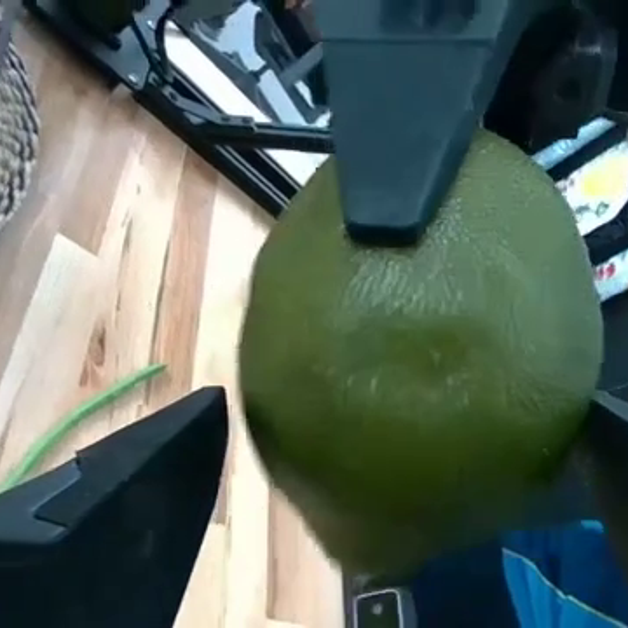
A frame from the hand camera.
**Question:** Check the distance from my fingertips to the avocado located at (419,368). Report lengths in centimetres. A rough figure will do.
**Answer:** 3 cm.

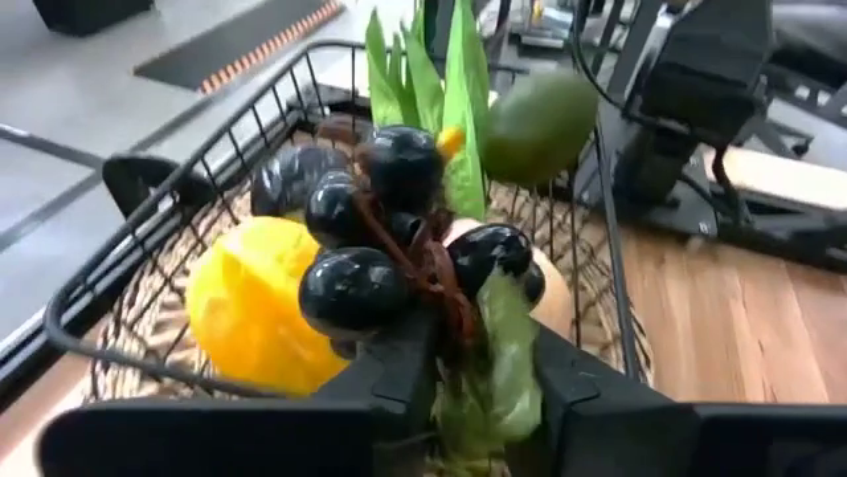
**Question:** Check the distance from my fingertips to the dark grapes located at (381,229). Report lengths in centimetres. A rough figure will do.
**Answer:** 3 cm.

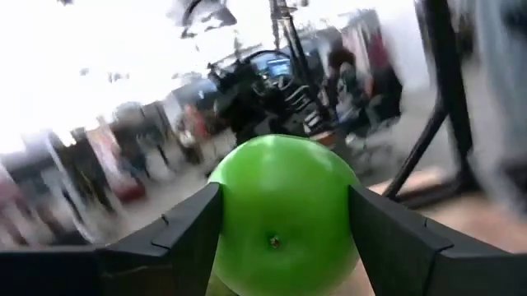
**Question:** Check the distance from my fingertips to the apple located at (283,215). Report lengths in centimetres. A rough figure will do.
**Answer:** 2 cm.

